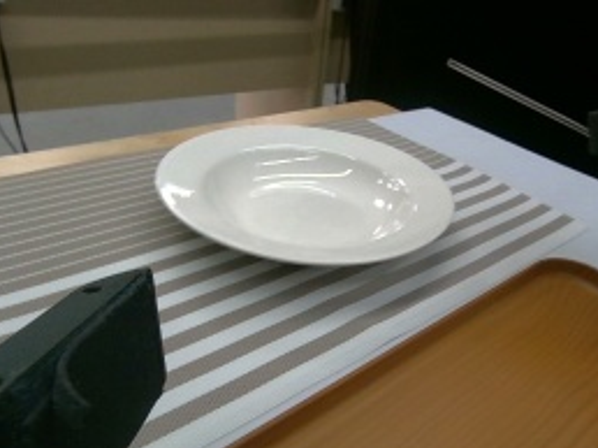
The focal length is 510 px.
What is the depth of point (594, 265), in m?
0.398
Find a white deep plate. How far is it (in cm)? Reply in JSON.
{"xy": [302, 193], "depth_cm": 41.3}
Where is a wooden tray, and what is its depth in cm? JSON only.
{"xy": [504, 444], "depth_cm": 23.9}
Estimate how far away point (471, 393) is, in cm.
26.3
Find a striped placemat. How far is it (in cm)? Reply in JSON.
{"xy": [1, 242], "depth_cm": 31.6}
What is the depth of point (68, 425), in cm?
6.5
